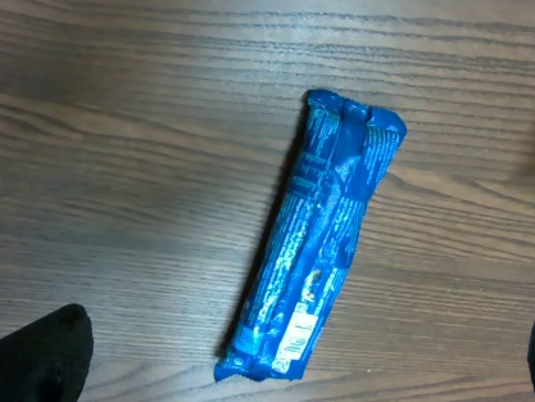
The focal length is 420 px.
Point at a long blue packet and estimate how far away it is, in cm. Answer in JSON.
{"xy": [316, 252], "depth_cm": 24.7}
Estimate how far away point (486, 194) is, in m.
0.29
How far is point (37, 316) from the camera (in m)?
0.25
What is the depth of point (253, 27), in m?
0.23
